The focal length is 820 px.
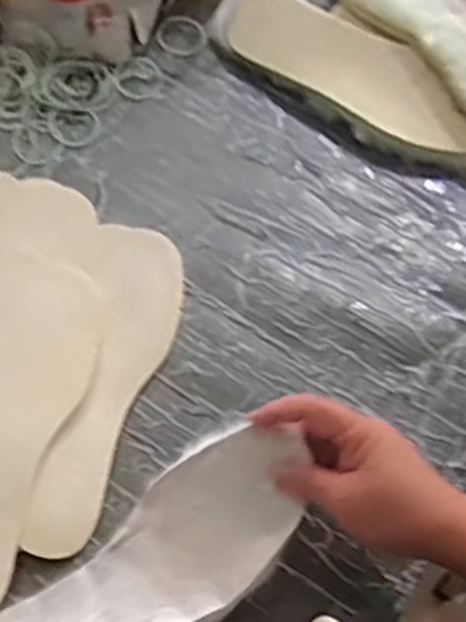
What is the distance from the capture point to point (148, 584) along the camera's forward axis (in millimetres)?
516

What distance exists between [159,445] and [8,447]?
10.8 centimetres

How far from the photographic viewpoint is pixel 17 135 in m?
0.69

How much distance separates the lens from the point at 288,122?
72.5cm

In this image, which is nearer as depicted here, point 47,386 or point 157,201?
point 47,386

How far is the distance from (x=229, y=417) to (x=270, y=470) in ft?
0.29

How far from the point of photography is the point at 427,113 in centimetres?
73.0

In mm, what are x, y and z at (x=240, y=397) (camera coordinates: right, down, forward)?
(5, 65, 609)

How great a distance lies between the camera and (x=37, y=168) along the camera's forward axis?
687mm

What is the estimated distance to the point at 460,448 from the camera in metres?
0.60

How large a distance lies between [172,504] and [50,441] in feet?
0.32

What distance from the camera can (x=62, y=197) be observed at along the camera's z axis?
649 mm

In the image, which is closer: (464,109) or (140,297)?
(140,297)

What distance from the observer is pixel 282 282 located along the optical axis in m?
0.66

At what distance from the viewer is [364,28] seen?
0.73m

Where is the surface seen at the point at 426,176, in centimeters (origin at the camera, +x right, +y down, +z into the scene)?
(15.5, -10.6, 71.0)

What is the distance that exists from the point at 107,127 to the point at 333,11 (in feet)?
0.69

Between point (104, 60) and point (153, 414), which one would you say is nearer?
point (153, 414)

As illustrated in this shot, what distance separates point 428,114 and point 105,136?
26.8 centimetres

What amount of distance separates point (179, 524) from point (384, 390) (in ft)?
0.62

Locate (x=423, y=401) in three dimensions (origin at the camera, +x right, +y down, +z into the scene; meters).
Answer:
(0.139, 0.068, 0.618)
